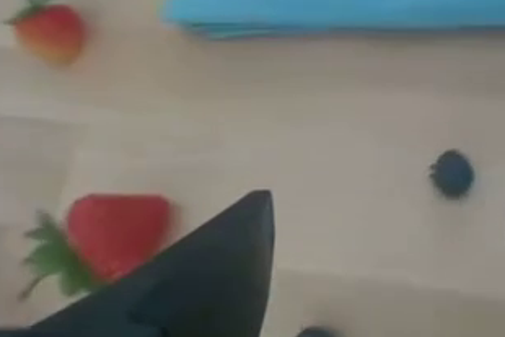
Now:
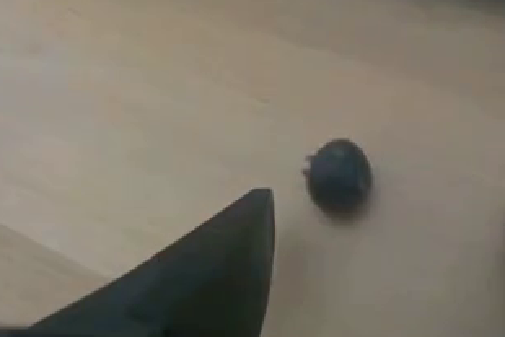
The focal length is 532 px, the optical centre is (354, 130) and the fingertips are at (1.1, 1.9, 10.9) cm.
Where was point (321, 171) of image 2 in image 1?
[443, 172]
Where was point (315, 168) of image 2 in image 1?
[438, 171]
